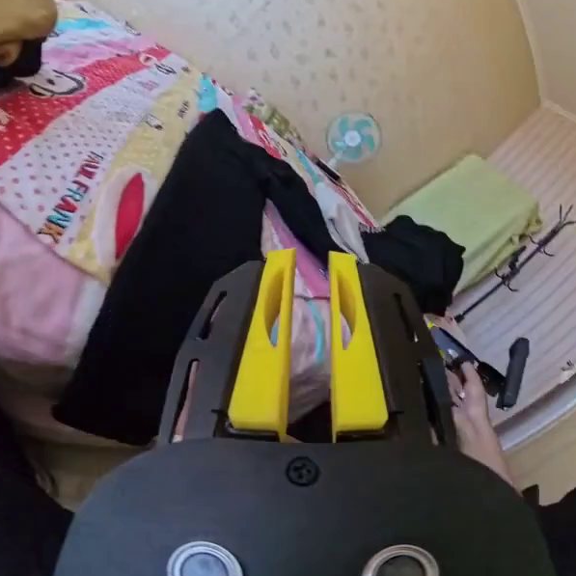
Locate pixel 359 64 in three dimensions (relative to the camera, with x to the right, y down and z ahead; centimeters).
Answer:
(49.6, -165.0, 153.7)

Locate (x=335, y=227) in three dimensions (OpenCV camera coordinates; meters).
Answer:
(0.154, -0.199, 0.867)

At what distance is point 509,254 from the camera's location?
2.016m

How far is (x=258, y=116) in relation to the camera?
59.12 inches

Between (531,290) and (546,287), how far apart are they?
15.9 centimetres

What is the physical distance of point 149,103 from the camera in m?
0.571

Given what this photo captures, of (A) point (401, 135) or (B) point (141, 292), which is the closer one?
(B) point (141, 292)

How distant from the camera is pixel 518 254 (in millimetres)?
1901

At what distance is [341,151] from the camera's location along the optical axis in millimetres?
1818

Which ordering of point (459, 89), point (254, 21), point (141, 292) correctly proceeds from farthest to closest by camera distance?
point (459, 89), point (254, 21), point (141, 292)

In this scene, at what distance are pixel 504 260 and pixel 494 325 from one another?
2.076 feet

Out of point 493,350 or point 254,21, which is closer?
point 254,21

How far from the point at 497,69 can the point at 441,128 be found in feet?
3.136

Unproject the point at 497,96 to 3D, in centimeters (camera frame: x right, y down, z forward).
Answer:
(215.8, -196.2, 182.8)

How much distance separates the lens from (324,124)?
1.866m

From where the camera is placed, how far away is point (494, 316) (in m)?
2.113

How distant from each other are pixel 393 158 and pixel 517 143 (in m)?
1.744

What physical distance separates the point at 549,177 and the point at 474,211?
1.096m

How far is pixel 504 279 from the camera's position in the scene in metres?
1.955

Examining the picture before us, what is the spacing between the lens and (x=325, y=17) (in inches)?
49.06

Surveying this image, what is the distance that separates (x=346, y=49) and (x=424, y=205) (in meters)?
1.685

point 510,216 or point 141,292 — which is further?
point 510,216

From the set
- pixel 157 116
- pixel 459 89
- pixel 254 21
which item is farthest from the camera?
pixel 459 89
